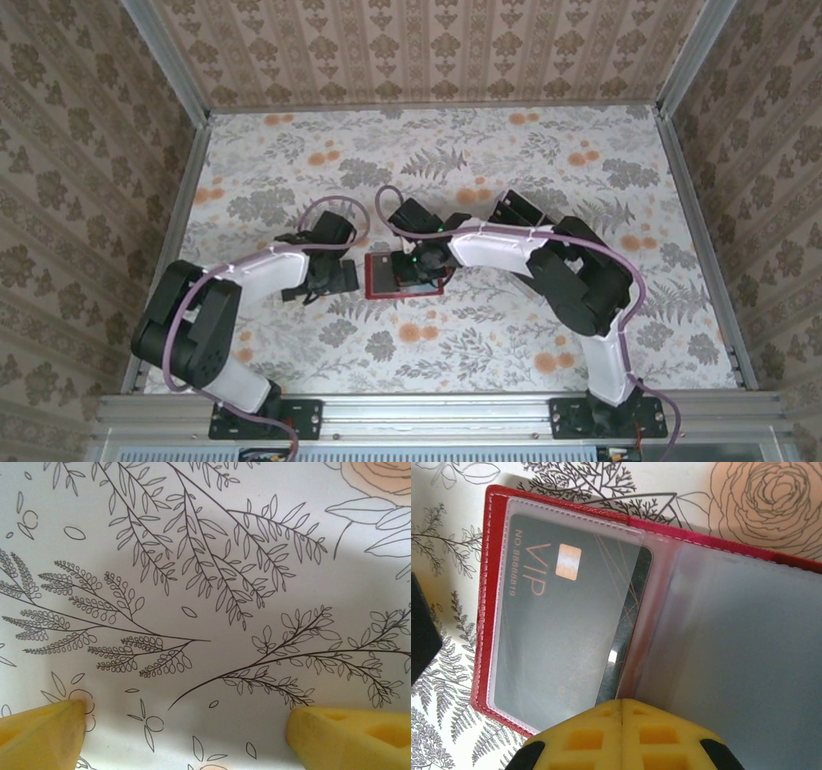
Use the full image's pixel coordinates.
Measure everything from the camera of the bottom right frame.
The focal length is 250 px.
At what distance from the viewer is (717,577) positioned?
71mm

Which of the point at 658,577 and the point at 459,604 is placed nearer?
the point at 658,577

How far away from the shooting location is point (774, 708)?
73 millimetres

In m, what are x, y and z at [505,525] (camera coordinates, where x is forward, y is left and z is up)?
(0.095, 0.043, 0.035)

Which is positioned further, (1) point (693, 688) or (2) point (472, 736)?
(2) point (472, 736)

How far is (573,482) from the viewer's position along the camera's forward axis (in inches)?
3.48

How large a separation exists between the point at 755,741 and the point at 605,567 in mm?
73

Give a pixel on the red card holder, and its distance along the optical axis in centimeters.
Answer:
[480, 590], 10.8 centimeters

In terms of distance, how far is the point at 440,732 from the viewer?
0.152 m

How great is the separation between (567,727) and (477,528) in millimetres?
93

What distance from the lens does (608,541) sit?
0.266ft

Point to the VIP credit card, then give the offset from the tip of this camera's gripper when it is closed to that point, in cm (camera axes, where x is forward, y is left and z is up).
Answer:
[559,636], offset (0.3, 2.4, 2.8)

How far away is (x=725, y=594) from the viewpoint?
0.071m

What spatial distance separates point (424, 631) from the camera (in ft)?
0.350

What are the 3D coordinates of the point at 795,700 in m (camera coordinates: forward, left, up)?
(0.071, -0.051, -0.024)

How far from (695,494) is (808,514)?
0.030 meters

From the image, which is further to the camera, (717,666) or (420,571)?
(420,571)

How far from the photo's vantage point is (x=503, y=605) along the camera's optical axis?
10.4 cm

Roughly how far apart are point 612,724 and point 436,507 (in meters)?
0.125
